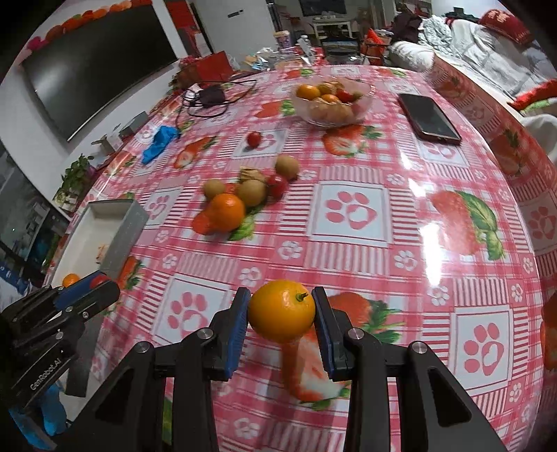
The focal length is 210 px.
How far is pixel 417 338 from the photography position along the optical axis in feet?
0.38

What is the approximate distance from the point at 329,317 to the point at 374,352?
2.8 centimetres

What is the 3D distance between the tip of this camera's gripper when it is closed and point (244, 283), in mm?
53

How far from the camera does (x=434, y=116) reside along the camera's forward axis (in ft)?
0.76

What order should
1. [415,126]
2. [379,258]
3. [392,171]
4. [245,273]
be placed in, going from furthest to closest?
1. [415,126]
2. [392,171]
3. [245,273]
4. [379,258]

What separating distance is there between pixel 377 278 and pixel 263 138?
244 millimetres

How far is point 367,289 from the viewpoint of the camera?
0.15 metres

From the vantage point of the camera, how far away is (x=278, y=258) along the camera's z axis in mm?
177

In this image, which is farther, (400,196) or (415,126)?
(415,126)

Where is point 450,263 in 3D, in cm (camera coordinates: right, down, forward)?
(14.1, 2.1, 13.6)

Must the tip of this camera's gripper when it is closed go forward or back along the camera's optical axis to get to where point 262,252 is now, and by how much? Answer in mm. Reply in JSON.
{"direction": "forward", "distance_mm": 55}

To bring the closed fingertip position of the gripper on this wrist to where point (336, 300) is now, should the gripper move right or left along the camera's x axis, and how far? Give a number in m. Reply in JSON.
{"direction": "right", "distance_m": 0.039}

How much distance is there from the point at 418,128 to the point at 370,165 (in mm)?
114

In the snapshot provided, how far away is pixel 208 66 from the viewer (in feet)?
5.85

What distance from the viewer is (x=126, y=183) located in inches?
13.76

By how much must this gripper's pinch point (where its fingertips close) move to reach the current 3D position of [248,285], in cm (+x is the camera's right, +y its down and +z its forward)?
(-2.7, 0.3, 4.1)

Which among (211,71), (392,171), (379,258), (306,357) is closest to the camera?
(306,357)

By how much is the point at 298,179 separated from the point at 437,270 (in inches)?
6.40

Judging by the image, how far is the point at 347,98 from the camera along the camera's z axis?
25.6 cm

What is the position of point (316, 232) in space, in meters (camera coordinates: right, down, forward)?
(0.031, -0.005, 0.182)

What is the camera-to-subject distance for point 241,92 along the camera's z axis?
1.520ft

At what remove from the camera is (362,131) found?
249mm

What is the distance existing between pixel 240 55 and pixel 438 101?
446.7cm

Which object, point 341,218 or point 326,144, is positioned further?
point 326,144

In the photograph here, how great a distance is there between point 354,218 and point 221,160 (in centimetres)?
20.4

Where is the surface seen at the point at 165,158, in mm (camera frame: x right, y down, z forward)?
(-216, -149, 344)

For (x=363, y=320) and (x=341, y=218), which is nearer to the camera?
(x=363, y=320)
